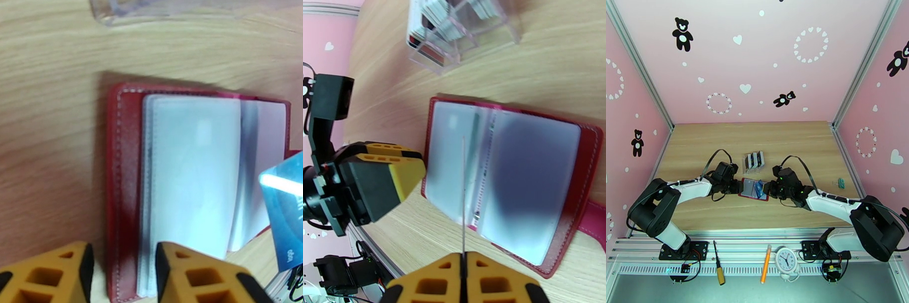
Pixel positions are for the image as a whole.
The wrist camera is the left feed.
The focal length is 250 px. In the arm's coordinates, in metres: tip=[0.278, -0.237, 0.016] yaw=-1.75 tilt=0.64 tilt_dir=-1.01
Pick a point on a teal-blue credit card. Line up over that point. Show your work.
Teal-blue credit card: at (302, 199)
Spot straight below the gripper: (123, 249)
Offset right in the picture: about 0.091 m
Offset up in the picture: about 0.010 m
Picture right, in the arm's axes = (cos(yaw), sin(yaw)) = (cos(-1.75), sin(-1.75)) = (-0.178, -0.984)
Picture up, in the arm's axes = (-sin(yaw), cos(yaw)) = (0.984, -0.178)
Move = offset right * picture right + offset up * picture up = 0.091 * (-0.178, -0.984) + 0.010 * (0.984, -0.178) = (-0.006, -0.091) m
Goal = tip + move = (0.278, -0.237) + (-0.006, -0.091) = (0.272, -0.328) m
Distance to move = sqrt((-0.006)^2 + (-0.091)^2) = 0.091 m
Lined up before moving (within 0.02 m)? 0.091 >= 0.02, so no
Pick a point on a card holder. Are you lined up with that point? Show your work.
Card holder: at (188, 175)
Spot straight below the gripper: (123, 249)
Offset right in the picture: about 0.026 m
Offset up in the picture: about 0.029 m
Picture right, in the arm's axes = (cos(yaw), sin(yaw)) = (cos(-1.75), sin(-1.75)) = (-0.178, -0.984)
Picture up, in the arm's axes = (-sin(yaw), cos(yaw)) = (0.984, -0.178)
Move = offset right * picture right + offset up * picture up = 0.026 * (-0.178, -0.984) + 0.029 * (0.984, -0.178) = (0.024, -0.031) m
Goal = tip + move = (0.278, -0.237) + (0.024, -0.031) = (0.302, -0.268) m
Distance to move = sqrt(0.024^2 + (-0.031)^2) = 0.039 m
Lined up (within 0.02 m)? 0.039 >= 0.02, so no
